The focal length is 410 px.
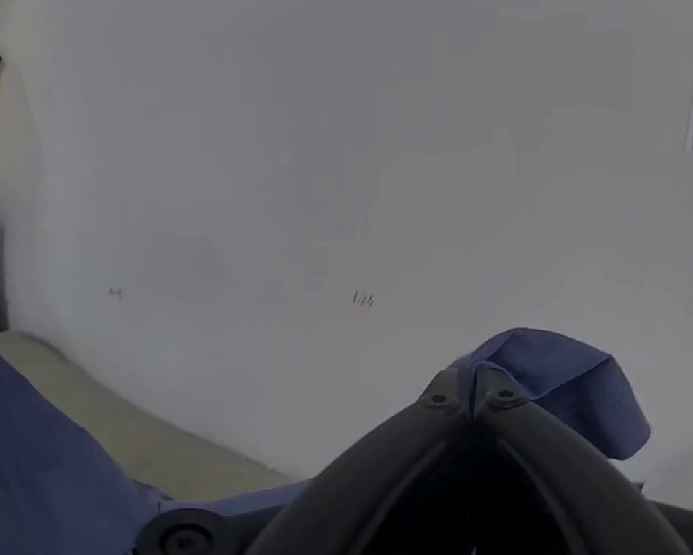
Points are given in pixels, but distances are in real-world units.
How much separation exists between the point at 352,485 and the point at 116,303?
3.676 ft

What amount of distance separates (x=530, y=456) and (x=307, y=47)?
32.59 inches

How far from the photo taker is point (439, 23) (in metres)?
0.654

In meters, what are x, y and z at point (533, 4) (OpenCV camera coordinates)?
(0.324, -0.506, 0.592)

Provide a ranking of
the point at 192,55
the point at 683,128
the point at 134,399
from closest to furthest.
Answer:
the point at 683,128, the point at 192,55, the point at 134,399

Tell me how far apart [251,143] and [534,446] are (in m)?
0.828

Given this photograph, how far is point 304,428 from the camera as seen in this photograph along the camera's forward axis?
0.909 metres

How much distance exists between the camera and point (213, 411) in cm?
97.8

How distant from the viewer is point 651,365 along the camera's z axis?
26.84 inches

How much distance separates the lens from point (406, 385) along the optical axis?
0.824 m

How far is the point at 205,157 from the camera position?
848mm

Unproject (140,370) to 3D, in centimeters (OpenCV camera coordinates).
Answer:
(-55.3, 25.7, 103.0)

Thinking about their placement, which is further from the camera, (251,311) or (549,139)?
(251,311)

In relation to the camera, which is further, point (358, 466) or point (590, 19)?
point (590, 19)

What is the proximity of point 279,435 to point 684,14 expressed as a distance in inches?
49.75

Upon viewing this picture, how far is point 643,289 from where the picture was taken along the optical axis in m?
0.655

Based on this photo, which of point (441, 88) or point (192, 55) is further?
point (192, 55)

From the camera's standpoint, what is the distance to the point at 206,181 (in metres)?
0.858

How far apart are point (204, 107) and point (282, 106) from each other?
0.632 feet

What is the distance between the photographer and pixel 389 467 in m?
0.075

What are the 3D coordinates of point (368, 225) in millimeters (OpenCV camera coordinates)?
(40, -96, 774)

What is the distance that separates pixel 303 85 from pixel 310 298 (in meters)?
0.415

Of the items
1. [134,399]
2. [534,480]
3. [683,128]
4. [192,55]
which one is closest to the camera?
[534,480]
